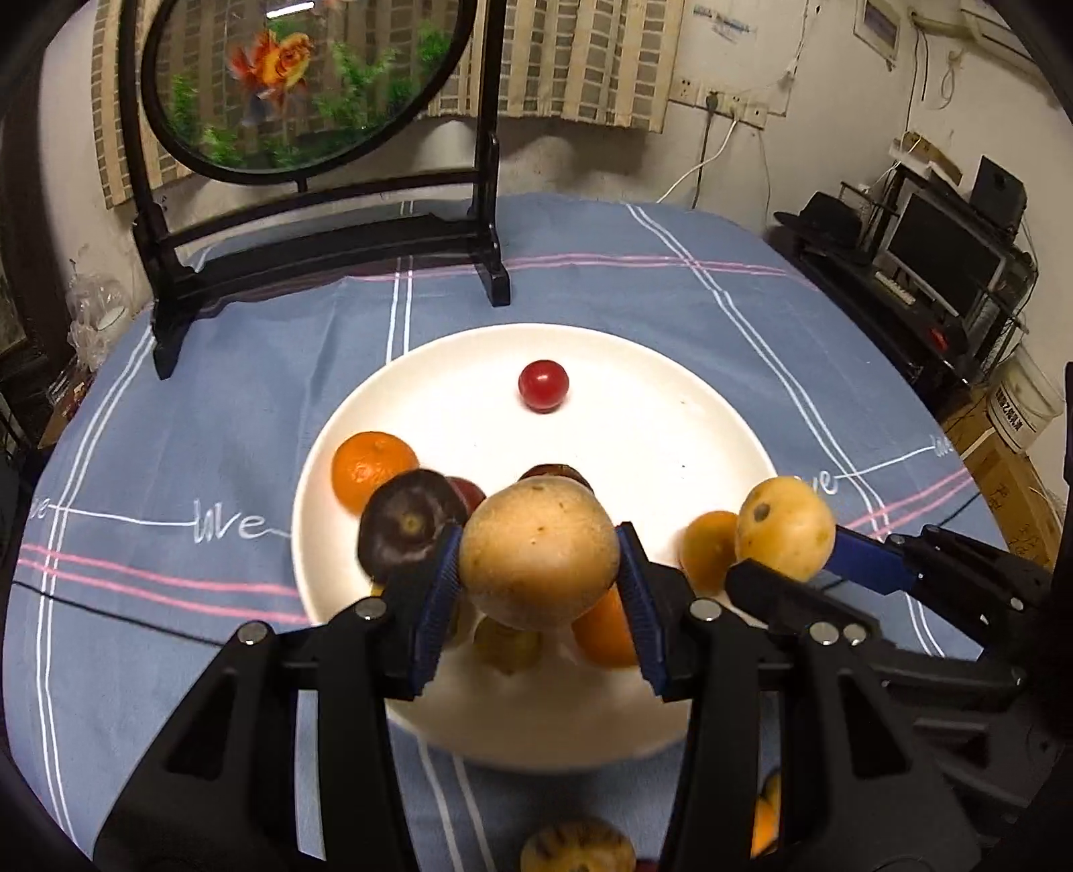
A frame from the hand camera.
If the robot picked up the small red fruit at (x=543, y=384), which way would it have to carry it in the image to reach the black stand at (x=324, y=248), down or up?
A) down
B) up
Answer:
B
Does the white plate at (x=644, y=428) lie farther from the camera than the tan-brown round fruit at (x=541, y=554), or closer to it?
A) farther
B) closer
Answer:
A
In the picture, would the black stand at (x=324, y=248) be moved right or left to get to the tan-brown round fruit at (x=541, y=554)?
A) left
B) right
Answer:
B
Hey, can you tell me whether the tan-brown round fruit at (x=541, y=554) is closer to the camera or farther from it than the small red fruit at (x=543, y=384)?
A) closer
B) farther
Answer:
A
